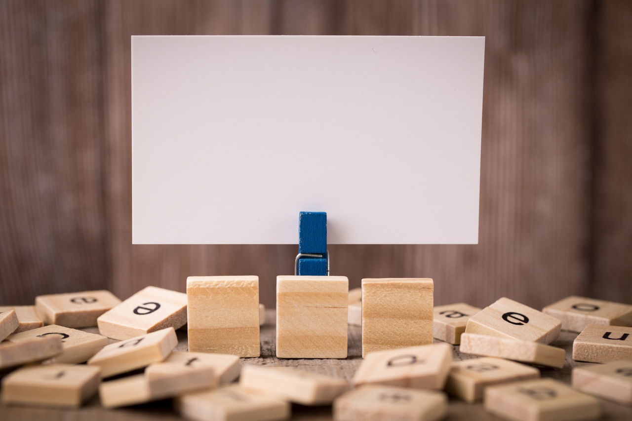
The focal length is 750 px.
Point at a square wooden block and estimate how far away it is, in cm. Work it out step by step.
Pixel: (407, 367)
Endpoints: (355, 373), (451, 362)
Span in the image = √((451 − 355)² + (373 − 362)²) = 97 px
Physical span ≈ 2.0 cm
Distance = focal length × physical span / span in the image = 750 × 2.0 / 97 = 15.5 cm
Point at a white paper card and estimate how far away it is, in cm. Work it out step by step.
Pixel: (306, 137)
Endpoints: (134, 139), (480, 134)
Span in the image = √((480 − 134)² + (139 − 134)²) = 346 px
Physical span ≈ 9.2 cm
Distance = focal length × physical span / span in the image = 750 × 9.2 / 346 = 19.9 cm
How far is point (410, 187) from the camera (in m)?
0.200
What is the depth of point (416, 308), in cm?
17.8
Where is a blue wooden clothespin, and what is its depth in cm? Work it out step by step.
Pixel: (312, 245)
Endpoints: (311, 275), (313, 211)
Span in the image = √((313 − 311)² + (275 − 211)²) = 64 px
Physical span ≈ 1.6 cm
Distance = focal length × physical span / span in the image = 750 × 1.6 / 64 = 18.8 cm
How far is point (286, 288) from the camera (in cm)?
17.8
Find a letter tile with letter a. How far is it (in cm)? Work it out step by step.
Pixel: (144, 313)
Endpoints: (98, 327), (185, 301)
Span in the image = √((185 − 98)² + (327 − 301)²) = 91 px
Physical span ≈ 2.4 cm
Distance = focal length × physical span / span in the image = 750 × 2.4 / 91 = 19.8 cm
